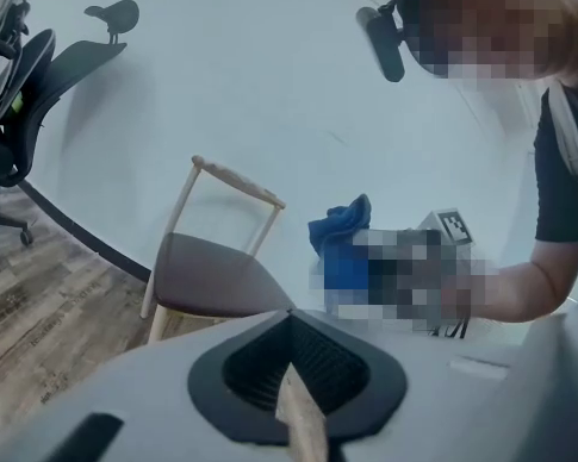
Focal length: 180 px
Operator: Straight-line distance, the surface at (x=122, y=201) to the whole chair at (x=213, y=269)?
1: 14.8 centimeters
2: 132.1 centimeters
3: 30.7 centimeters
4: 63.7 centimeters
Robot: 4
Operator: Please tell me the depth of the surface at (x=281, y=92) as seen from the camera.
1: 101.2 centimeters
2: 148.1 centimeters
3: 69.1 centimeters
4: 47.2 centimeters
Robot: 3
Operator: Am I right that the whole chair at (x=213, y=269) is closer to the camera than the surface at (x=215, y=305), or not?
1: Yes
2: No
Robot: 2
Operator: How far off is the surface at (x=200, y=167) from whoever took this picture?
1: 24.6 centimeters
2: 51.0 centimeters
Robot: 2
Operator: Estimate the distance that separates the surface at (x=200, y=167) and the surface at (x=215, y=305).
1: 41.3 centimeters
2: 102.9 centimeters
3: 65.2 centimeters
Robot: 1
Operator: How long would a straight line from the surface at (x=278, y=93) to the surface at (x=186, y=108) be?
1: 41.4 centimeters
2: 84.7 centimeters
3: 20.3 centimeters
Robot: 1
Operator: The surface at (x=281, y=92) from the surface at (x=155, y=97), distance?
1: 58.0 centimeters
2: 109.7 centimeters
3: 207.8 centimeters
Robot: 1
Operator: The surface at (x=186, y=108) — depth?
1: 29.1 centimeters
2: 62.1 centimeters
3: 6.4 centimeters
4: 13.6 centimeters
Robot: 2
